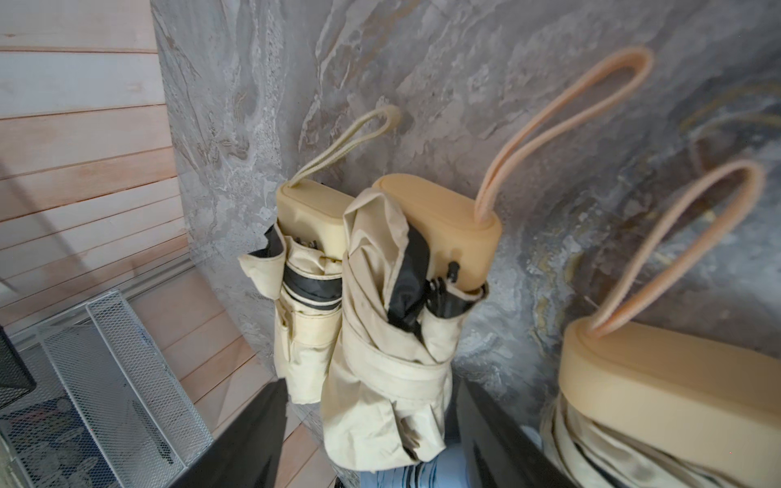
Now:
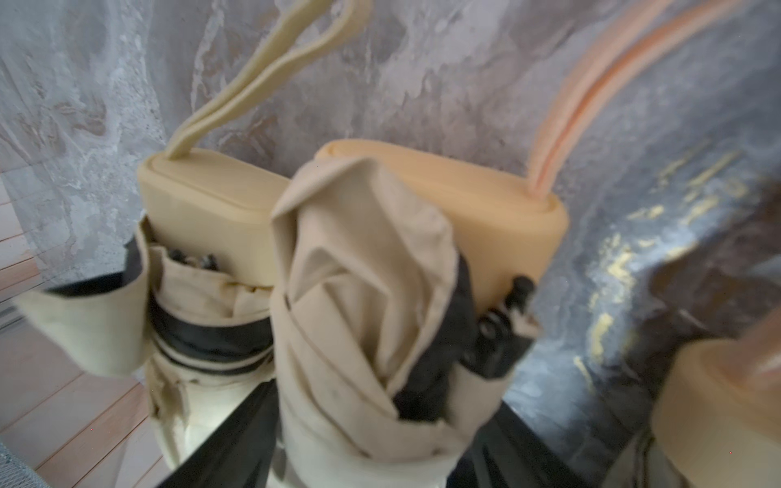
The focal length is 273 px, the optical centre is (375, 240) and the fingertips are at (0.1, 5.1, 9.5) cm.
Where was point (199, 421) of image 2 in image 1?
[299, 339]
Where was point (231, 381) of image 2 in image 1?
[319, 313]
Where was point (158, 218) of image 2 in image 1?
[286, 220]
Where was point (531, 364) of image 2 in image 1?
[502, 331]
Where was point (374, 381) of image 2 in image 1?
[376, 303]
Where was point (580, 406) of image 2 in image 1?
[538, 367]
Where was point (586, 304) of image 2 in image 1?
[529, 289]
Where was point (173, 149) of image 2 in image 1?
[294, 182]
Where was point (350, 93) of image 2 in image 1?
[385, 149]
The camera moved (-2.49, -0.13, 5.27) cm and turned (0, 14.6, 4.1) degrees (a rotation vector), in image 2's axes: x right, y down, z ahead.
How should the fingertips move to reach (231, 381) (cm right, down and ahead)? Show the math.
Match in image 1: (319, 313)
Lens distortion: small
With the camera's turn undone = (319, 313) rotated by (0, -14.6, -4.1) degrees = (247, 326)
Disparity in y = 326 - 381 = -55 px
Pixels from centre = 326 - 240 = 86 px
Depth = (focal length * move down - pixels from centre * move ahead) / disparity = (273 * (-0.13) - 86 * 5.27) / (-55) = (-35.49 - 453.22) / (-55) = -488.71 / (-55) = 8.9 cm
Right of the camera: about -4.7 cm
Down from the camera: about 4.3 cm
From the fingertips = (right, down, depth) - fingertips = (-4.7, 4.3, 8.9) - (0.1, 5.1, 9.5) = (-4.8, -0.8, -0.6) cm
Is that point where the fingertips would close? maybe
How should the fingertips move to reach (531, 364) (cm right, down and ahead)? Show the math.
Match in image 1: (502, 331)
Lens distortion: small
With the camera's turn undone = (502, 331) rotated by (0, -14.6, -4.1) degrees = (430, 317)
Disparity in x = 430 - 531 = -101 px
Pixels from centre = 430 - 375 = 55 px
Depth = (focal length * move right - pixels from centre * move ahead) / disparity = (273 * (-2.49) - 55 * 5.27) / (-101) = (-679.77 - 289.85) / (-101) = -969.62 / (-101) = 9.6 cm
Right of the camera: about 5.5 cm
Down from the camera: about 4.1 cm
From the fingertips = (right, down, depth) - fingertips = (5.5, 4.1, 9.6) - (0.1, 5.1, 9.5) = (5.4, -1.0, 0.1) cm
Is that point where the fingertips would close? no
